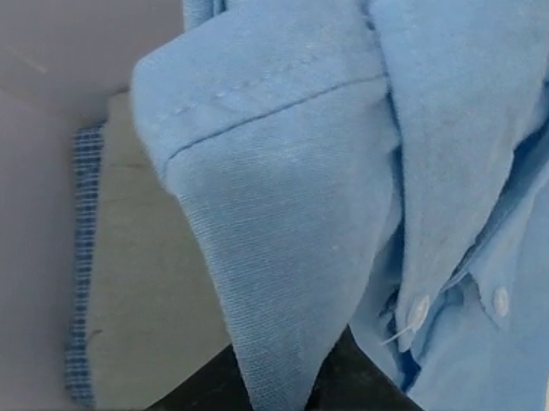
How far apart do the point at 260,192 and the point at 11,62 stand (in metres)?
0.342

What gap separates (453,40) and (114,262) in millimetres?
310

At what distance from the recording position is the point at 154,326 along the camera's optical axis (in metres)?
0.358

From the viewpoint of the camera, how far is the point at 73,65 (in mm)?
381

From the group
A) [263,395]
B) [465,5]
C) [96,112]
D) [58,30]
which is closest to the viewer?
[263,395]

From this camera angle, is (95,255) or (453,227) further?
(95,255)

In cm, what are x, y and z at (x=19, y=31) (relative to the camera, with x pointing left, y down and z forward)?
(14.0, -9.6, 33.8)

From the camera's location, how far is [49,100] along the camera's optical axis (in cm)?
42.8

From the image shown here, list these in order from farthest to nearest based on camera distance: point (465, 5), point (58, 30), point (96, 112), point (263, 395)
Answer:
point (96, 112)
point (58, 30)
point (465, 5)
point (263, 395)

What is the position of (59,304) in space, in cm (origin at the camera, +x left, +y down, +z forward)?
(15.6, 7.3, 43.2)

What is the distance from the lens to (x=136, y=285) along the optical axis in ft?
1.210

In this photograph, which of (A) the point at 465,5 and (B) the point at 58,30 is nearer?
(A) the point at 465,5

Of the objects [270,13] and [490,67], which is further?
[490,67]

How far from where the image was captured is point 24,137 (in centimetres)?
42.1

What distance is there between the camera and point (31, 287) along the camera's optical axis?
409 millimetres

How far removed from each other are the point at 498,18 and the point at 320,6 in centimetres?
4.2

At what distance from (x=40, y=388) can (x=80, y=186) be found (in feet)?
0.487

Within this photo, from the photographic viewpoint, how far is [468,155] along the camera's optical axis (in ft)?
0.387

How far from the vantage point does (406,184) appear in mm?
109

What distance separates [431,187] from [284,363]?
0.156 ft

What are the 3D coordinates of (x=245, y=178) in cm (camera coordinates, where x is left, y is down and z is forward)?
(0.4, -0.4, 8.4)

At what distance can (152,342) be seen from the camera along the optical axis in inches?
13.99

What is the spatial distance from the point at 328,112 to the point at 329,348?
0.040m
